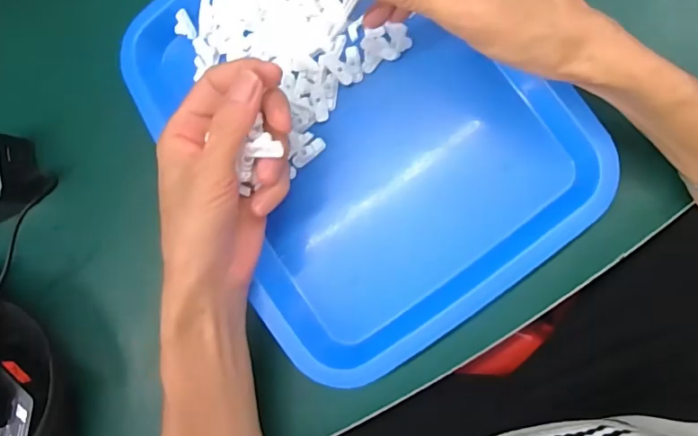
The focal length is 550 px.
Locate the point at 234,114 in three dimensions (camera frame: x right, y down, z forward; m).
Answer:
(-0.058, -0.050, 0.269)

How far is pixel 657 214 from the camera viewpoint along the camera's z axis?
302 millimetres

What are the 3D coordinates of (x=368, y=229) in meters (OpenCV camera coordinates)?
(0.012, 0.007, 0.342)

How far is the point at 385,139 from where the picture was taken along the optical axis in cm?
34.3

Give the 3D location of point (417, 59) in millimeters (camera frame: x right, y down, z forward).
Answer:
(42, -99, 334)

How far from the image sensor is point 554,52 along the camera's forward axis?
0.224 meters

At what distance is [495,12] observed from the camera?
217 mm

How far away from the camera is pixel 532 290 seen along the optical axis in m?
0.323

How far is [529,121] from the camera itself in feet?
1.095

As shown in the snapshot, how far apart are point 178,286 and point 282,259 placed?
0.082 metres

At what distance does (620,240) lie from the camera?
309mm

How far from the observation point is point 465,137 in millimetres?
342

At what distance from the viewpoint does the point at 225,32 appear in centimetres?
34.9
